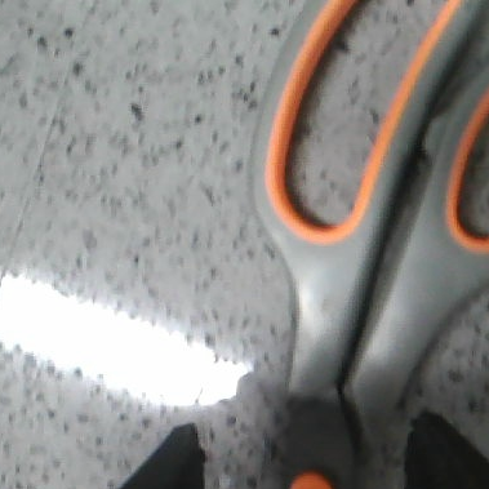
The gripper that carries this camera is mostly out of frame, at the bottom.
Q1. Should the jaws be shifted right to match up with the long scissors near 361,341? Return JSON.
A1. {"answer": true}

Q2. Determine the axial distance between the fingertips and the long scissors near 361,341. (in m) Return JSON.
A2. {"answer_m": 0.026}

